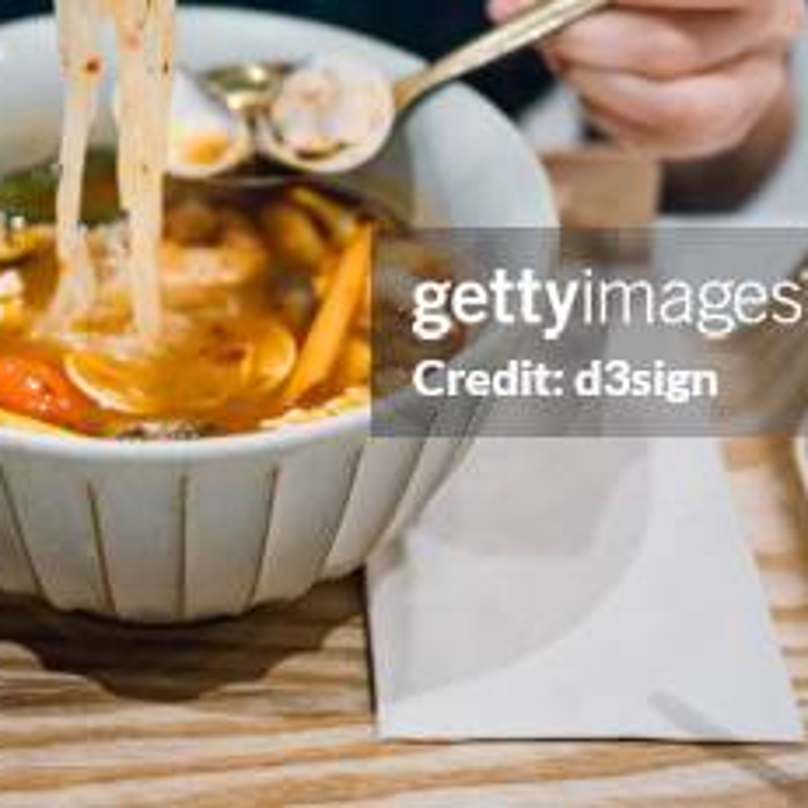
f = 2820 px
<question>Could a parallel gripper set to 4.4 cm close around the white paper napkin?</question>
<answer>No</answer>
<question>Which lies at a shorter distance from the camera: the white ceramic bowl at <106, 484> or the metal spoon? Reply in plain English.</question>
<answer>Depth-wise, of the white ceramic bowl at <106, 484> and the metal spoon, the nearer is the white ceramic bowl.</answer>
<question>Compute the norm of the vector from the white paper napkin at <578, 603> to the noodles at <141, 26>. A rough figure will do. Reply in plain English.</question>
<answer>Taking depth into account, the white paper napkin at <578, 603> and the noodles at <141, 26> are 18 cm apart.</answer>
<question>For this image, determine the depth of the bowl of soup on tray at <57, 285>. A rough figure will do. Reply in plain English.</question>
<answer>The distance between the camera and the bowl of soup on tray at <57, 285> comes out to 74 cm.</answer>
